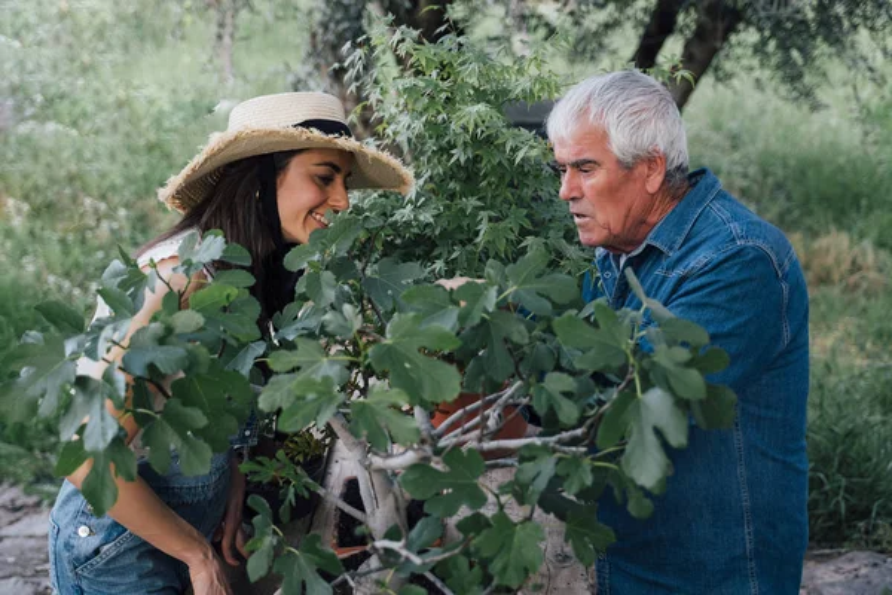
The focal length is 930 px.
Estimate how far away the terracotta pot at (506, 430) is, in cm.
198.3
